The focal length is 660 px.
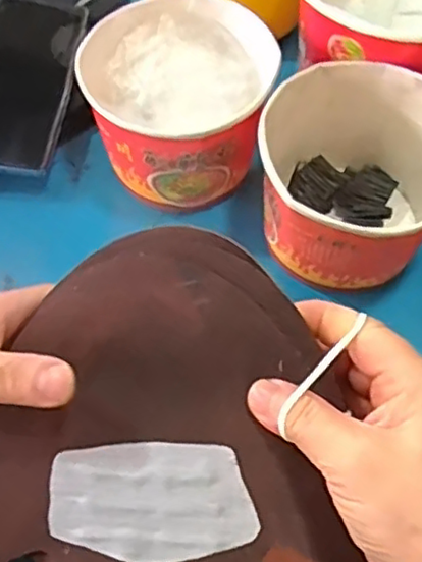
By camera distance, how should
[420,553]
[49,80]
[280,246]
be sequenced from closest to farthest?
1. [420,553]
2. [280,246]
3. [49,80]

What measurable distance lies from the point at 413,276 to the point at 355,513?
20.5 cm

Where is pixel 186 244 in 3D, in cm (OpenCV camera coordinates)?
(-1.1, -1.6, 30.1)

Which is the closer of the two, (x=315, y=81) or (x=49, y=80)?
(x=315, y=81)

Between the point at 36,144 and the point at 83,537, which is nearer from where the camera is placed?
the point at 83,537

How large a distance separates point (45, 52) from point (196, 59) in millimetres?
121

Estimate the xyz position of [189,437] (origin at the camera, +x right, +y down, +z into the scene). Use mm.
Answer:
(-10, 72, 298)

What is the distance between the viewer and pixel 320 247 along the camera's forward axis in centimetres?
37.5

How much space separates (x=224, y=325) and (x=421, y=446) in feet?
0.312

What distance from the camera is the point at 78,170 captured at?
469 mm

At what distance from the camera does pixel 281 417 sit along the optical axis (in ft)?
0.921

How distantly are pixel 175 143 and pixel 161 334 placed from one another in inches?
5.47

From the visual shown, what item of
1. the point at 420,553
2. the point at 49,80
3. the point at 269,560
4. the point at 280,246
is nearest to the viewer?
the point at 420,553

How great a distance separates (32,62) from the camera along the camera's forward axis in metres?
0.479

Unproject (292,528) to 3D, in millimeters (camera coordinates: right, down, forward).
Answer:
(36, 111, 291)

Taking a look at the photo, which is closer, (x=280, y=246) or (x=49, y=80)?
(x=280, y=246)

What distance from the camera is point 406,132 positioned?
42.6 cm

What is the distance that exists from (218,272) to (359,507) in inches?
4.48

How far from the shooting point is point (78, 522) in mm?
296

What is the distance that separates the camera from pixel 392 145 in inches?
17.18

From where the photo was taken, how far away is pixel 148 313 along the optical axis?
0.961 feet

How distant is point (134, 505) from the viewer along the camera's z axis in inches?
11.55

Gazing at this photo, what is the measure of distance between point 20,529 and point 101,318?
0.355 feet
